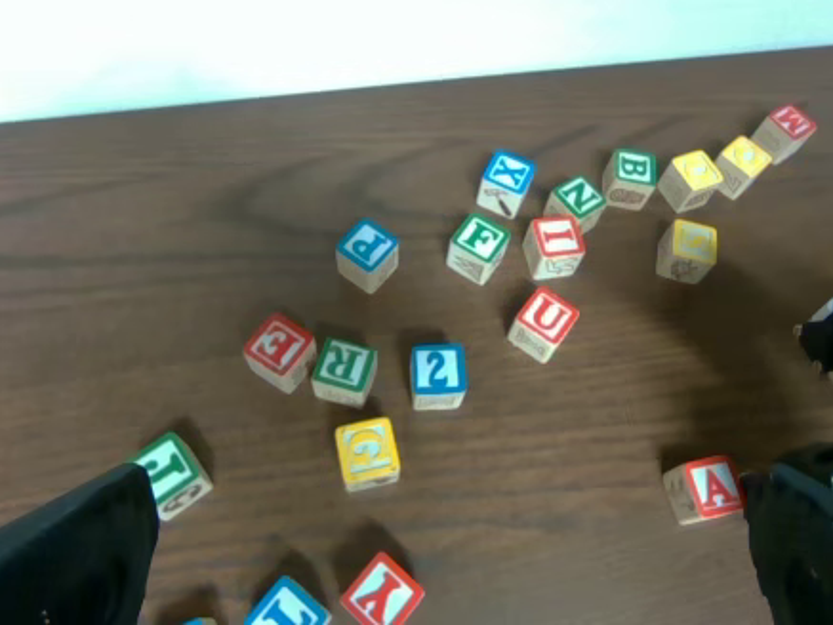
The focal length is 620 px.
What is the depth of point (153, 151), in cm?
44.4
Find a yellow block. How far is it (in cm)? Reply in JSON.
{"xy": [694, 164], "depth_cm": 44.7}
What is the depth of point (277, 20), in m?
0.426
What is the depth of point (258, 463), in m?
0.350
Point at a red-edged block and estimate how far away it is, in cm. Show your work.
Pixel: (279, 351)
Edges: (253, 333), (307, 369)
Apparent span = sqrt((307 - 253)^2 + (369 - 333)^2) = 65 px
Actual span: about 3.7 cm
Distance from the camera = focal length * actual span / apparent span = 620 * 3.7 / 65 = 35.3 cm
